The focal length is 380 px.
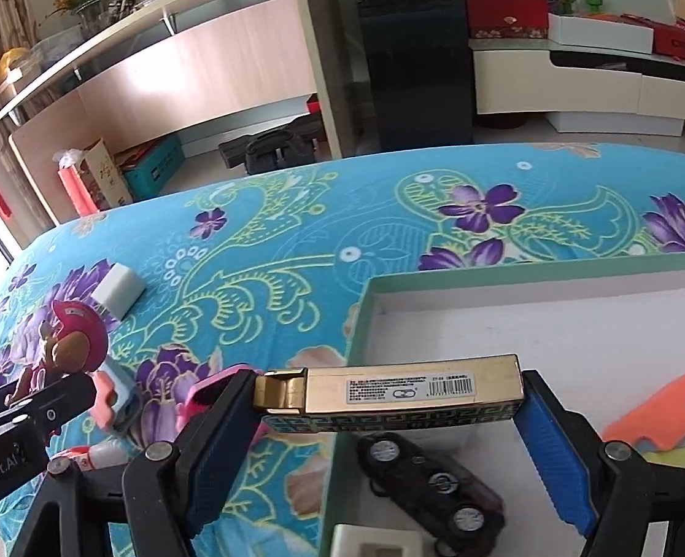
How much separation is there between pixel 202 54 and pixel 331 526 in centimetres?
149.9

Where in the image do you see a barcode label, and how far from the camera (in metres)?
(403, 393), 0.100 metres

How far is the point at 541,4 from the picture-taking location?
0.92m

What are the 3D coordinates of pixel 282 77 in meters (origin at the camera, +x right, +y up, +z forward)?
(-0.237, 0.734, 1.236)

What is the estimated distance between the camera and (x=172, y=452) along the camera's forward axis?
0.232 feet

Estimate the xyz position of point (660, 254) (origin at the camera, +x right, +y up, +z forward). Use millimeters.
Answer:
(189, 14, 165)

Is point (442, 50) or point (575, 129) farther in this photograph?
point (575, 129)

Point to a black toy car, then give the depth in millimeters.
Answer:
(435, 492), 121 millimeters

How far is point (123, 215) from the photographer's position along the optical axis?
1.419ft

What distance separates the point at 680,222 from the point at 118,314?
476mm

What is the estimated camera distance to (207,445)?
0.248 ft

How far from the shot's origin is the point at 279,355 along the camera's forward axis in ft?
0.75

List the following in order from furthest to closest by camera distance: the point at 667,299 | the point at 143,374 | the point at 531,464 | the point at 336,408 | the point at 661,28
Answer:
the point at 661,28
the point at 143,374
the point at 667,299
the point at 531,464
the point at 336,408

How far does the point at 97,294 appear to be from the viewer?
0.29 meters

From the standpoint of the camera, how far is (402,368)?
4.08 inches

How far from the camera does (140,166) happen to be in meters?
1.38

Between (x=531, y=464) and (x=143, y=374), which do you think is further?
(x=143, y=374)

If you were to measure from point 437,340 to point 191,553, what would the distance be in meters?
0.18

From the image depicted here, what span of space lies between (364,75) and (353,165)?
1193mm
